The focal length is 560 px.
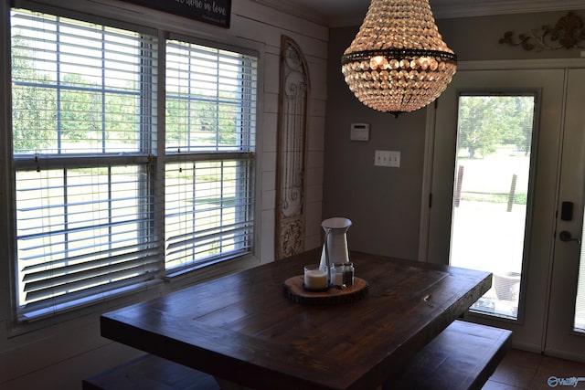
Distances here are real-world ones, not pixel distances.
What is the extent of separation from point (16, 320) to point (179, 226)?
111 cm

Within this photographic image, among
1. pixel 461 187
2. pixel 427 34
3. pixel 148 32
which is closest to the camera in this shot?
pixel 427 34

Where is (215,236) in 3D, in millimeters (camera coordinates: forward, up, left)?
(3695, -271, 509)

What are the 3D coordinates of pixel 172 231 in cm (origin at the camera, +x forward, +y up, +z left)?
(336, -22, 72)

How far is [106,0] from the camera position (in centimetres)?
278

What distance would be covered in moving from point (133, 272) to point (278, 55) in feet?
6.29

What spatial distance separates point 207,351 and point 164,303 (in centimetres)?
56

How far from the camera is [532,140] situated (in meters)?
3.89

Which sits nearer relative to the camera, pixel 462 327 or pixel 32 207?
pixel 32 207

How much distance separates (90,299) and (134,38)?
1.38m

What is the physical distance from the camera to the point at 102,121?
2.85 metres

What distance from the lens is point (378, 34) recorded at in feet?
7.95

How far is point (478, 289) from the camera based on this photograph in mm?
2816

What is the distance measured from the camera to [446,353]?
2838 mm

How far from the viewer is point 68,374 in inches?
110

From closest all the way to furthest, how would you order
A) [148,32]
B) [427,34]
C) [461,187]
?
[427,34] < [148,32] < [461,187]

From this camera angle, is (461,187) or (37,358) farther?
(461,187)

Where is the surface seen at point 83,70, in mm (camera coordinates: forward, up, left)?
(2740, 607, 1020)

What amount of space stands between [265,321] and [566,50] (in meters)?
2.91

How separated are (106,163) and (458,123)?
255 centimetres

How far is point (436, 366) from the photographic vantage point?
2.68 metres

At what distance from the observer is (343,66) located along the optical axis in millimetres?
2600

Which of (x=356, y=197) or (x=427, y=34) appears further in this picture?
(x=356, y=197)
